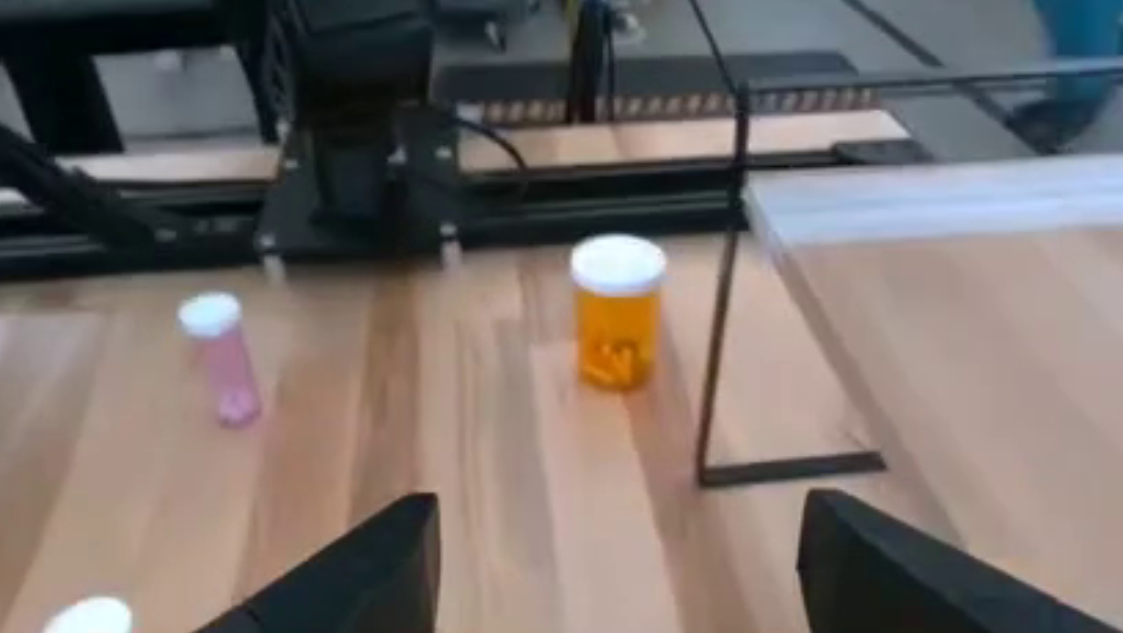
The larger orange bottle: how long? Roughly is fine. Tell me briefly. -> The estimate for the length of the larger orange bottle is 3 in.
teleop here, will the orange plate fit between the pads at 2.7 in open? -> I can't tell, because I don't see any orange plate.
